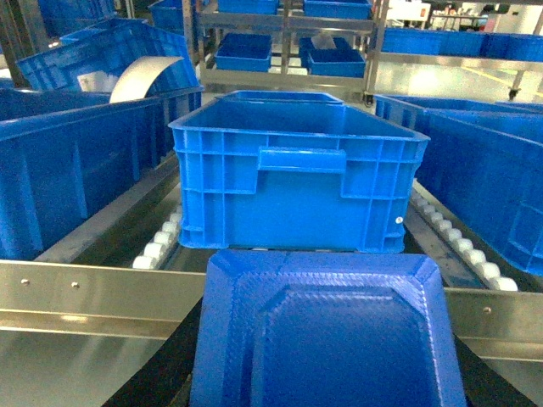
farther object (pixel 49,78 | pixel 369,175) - Pixel 49,78
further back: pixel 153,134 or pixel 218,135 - Pixel 153,134
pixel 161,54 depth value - 34.9 inches
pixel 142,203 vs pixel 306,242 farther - Pixel 142,203
